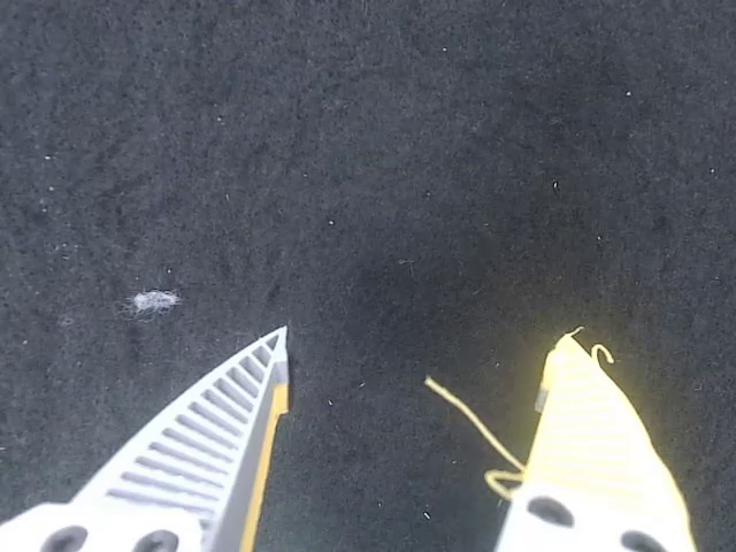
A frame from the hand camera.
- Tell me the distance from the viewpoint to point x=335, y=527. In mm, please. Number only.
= 182
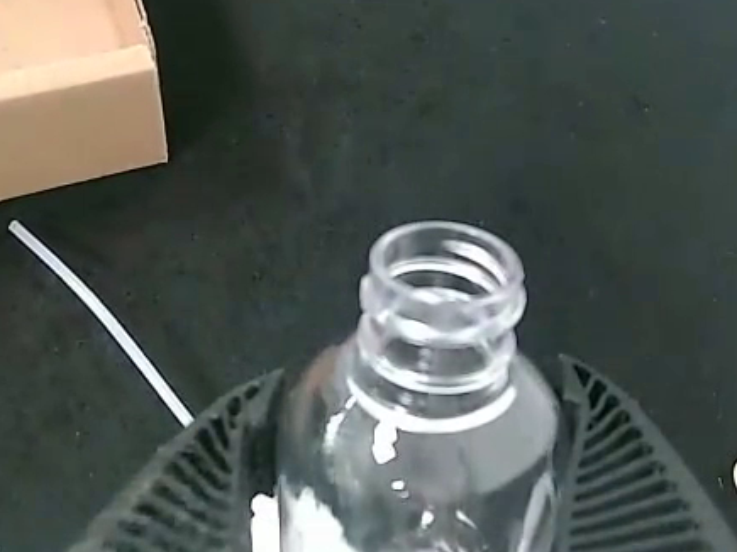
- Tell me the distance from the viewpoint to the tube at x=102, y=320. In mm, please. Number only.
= 216
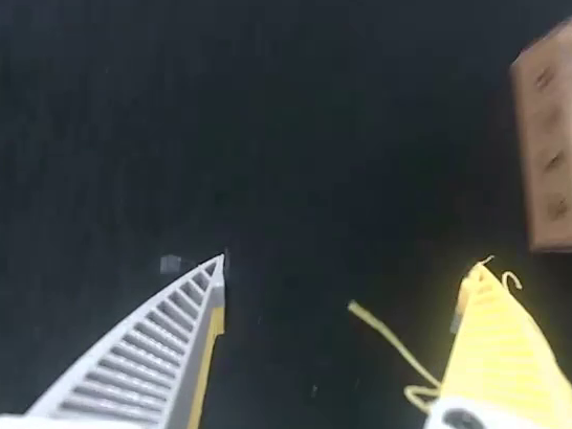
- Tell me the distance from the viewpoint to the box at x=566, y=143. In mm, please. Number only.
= 343
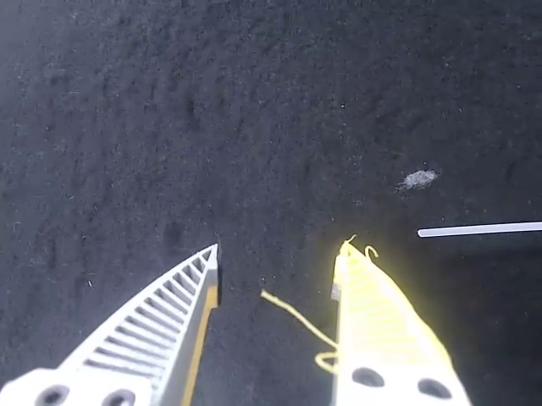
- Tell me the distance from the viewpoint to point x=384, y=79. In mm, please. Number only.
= 198
